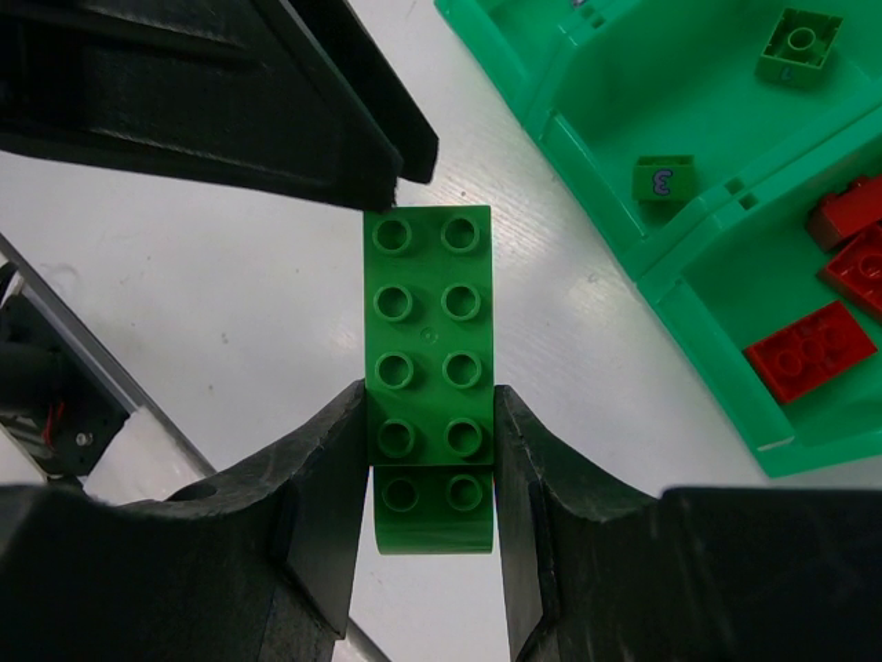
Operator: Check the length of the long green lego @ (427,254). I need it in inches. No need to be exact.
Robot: 3 in
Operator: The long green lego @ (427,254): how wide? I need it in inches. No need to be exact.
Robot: 1 in
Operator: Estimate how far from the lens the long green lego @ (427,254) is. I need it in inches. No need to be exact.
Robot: 5 in
